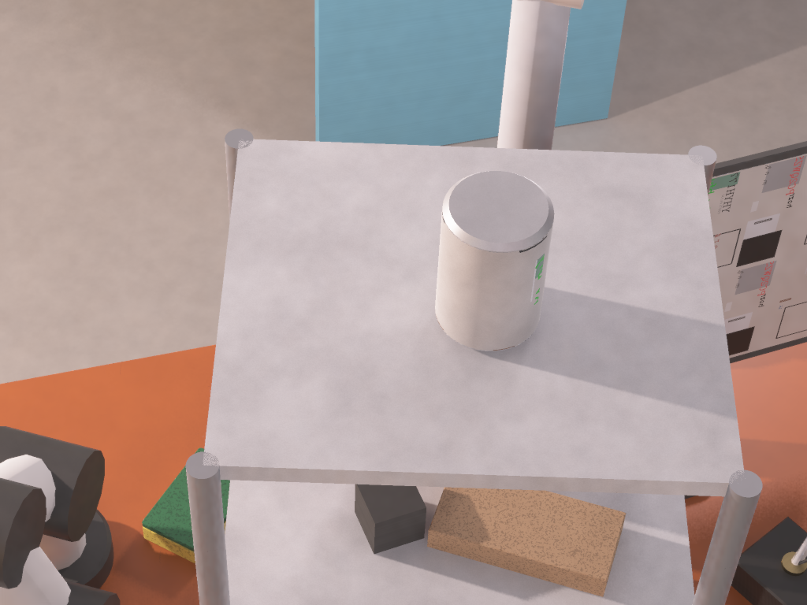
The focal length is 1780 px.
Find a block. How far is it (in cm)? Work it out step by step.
Pixel: (390, 515)
Edges: (358, 519), (425, 519)
Size in the image = 425 − 358 = 67 px
Physical size ≈ 5.3 cm
Depth = focal length × physical size ÷ size in the image = 1780 × 5.3 ÷ 67 = 140.8 cm
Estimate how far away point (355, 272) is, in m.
1.28
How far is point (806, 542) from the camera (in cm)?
175.7
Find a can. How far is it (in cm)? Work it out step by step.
Pixel: (492, 260)
Edges: (484, 351), (502, 171)
Size in the image = √((502 − 484)² + (351 − 171)²) = 181 px
Physical size ≈ 12.6 cm
Depth = focal length × physical size ÷ size in the image = 1780 × 12.6 ÷ 181 = 123.9 cm
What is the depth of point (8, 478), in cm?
159.8
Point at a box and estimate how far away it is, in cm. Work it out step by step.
Pixel: (530, 534)
Edges: (438, 504), (615, 555)
Size in the image = √((615 − 438)² + (555 − 504)²) = 184 px
Physical size ≈ 13.8 cm
Depth = focal length × physical size ÷ size in the image = 1780 × 13.8 ÷ 184 = 133.5 cm
